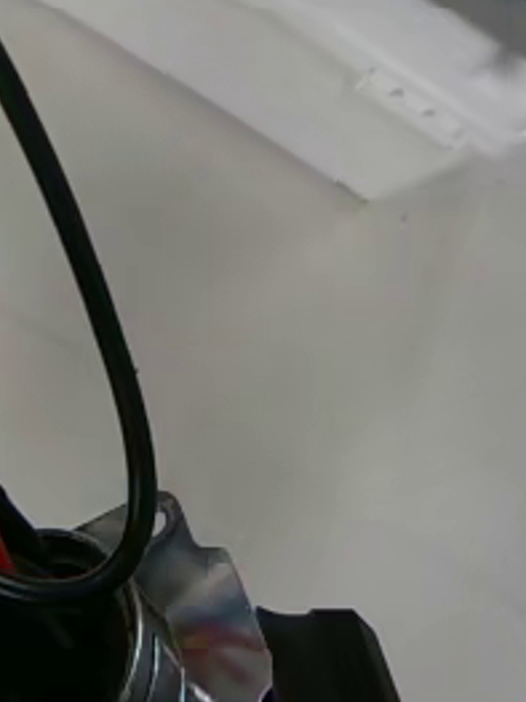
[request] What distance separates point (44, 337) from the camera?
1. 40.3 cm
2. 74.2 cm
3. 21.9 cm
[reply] 1
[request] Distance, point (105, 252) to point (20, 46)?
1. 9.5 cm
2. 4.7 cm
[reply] 1
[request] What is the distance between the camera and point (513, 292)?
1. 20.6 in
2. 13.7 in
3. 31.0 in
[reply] 1
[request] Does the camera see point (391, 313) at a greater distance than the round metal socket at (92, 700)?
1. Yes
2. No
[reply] 1
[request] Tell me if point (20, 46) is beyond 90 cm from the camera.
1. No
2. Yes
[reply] 1
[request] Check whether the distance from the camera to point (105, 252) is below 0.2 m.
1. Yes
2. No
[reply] 2
